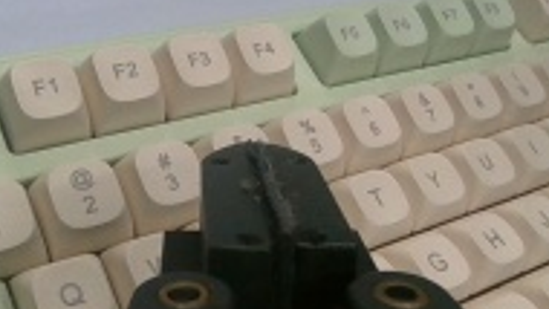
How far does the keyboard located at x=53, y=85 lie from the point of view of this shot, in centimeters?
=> 13.0
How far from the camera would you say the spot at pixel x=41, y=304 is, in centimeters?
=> 10.7
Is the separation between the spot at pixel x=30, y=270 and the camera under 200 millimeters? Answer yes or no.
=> Yes.
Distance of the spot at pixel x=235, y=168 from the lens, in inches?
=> 3.8
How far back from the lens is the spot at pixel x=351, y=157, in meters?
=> 0.157
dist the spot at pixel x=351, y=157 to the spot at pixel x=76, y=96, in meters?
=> 0.067
